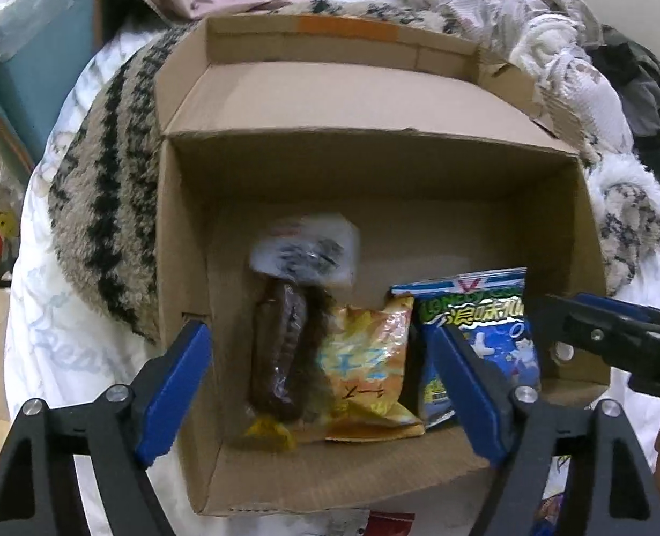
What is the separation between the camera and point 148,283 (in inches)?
7.28

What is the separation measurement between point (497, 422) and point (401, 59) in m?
0.326

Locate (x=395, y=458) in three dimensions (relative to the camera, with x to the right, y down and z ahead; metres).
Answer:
(0.039, 0.112, 0.168)

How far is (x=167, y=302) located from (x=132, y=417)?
6.9 centimetres

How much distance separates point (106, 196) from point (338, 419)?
0.716ft

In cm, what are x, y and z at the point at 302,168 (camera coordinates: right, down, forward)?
(-1.6, -5.7, 18.5)

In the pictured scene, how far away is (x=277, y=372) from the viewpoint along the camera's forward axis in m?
0.192

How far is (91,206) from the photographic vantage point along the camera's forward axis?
0.189 meters

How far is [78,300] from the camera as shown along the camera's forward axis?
226 millimetres

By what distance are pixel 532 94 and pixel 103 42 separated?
0.853 m

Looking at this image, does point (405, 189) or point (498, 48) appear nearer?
point (405, 189)

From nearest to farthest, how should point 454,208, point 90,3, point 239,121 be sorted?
point 239,121
point 454,208
point 90,3

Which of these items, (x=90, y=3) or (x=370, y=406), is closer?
(x=370, y=406)

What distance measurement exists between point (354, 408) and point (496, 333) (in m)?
0.103

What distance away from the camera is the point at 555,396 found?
19.3 cm

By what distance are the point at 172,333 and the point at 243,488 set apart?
0.294 ft

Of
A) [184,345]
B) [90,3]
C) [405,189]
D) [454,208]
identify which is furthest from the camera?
[90,3]

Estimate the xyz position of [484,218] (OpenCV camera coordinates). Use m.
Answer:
(0.141, -0.043, 0.277)

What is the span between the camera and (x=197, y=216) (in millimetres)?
195

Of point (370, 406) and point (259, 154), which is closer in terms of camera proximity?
point (259, 154)

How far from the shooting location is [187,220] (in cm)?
16.8

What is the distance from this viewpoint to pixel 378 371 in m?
0.191

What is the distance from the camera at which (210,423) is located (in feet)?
0.574
